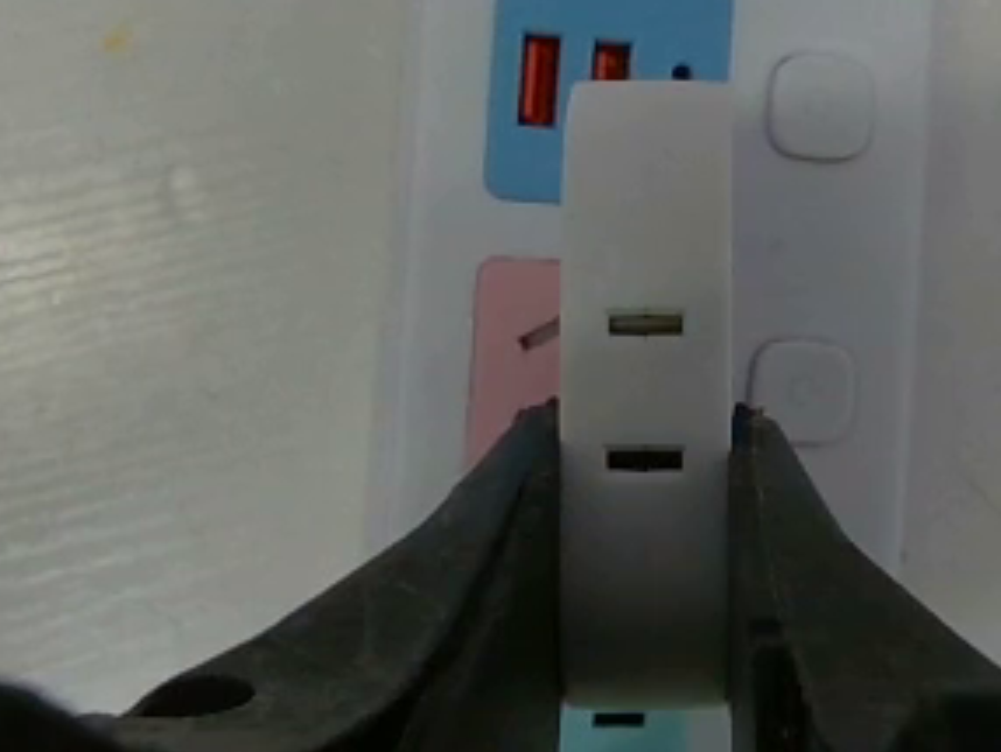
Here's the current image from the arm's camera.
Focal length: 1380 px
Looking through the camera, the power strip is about 8 inches away.
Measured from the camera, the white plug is 5 inches away.
